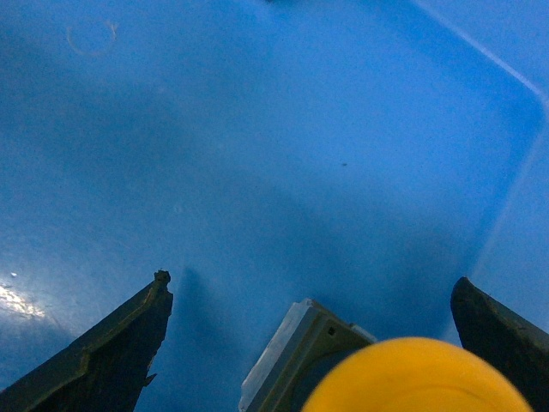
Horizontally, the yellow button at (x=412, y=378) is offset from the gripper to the right.
